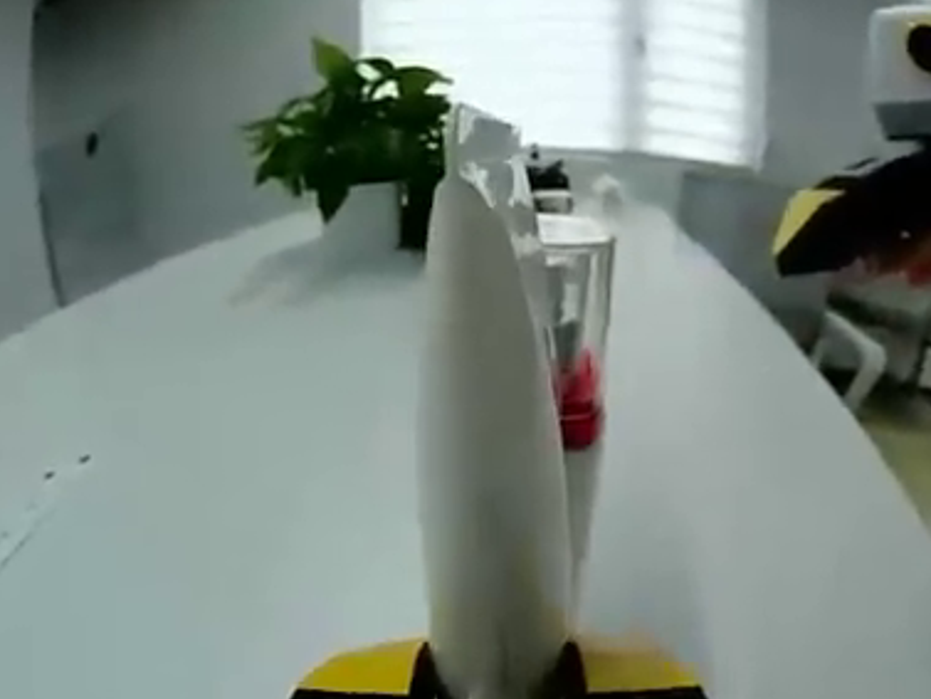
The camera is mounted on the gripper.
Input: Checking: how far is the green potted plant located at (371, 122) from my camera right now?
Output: 71.2 cm.
